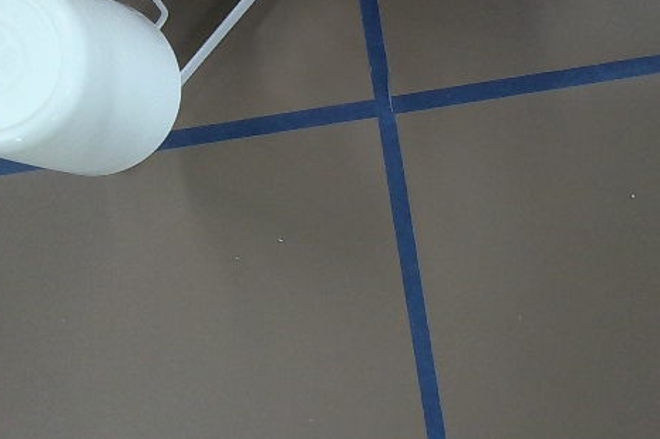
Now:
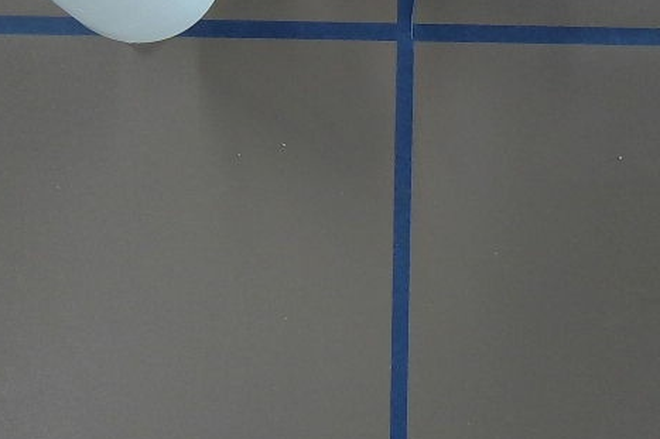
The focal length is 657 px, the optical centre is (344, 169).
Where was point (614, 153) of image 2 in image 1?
[625, 192]
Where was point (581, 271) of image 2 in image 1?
[615, 322]
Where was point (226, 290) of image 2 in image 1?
[246, 399]
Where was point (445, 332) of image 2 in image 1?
[482, 410]
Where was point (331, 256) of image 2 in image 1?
[348, 347]
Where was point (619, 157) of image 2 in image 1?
[632, 195]
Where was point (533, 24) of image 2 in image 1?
[514, 75]
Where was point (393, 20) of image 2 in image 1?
[370, 97]
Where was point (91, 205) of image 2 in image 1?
[97, 333]
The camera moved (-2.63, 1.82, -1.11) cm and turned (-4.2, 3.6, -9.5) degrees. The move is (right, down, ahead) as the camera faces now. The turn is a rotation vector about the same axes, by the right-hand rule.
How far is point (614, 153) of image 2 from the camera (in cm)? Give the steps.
In image 1: (625, 192)
Lens distortion: small
Without the rotation = (625, 192) rotated by (4.2, -3.6, 9.5) degrees = (574, 186)
Shift in x = 574 − 614 = -40 px
Pixels from centre = 574 − 344 = 230 px
Depth = (focal length × move right − pixels from centre × move ahead) ÷ shift = (657 × (-2.63) − 230 × (-1.11)) ÷ (-40) = (-1727.91 − (-255.3)) ÷ (-40) = -1472.61 ÷ (-40) = 36.8 cm
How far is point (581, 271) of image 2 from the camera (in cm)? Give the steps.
In image 1: (615, 322)
Lens distortion: small
Without the rotation = (615, 322) rotated by (4.2, -3.6, 9.5) degrees = (540, 307)
Shift in x = 540 − 581 = -41 px
Pixels from centre = 540 − 344 = 196 px
Depth = (focal length × move right − pixels from centre × move ahead) ÷ shift = (657 × (-2.63) − 196 × (-1.11)) ÷ (-41) = (-1727.91 − (-217.56)) ÷ (-41) = -1510.35 ÷ (-41) = 36.8 cm
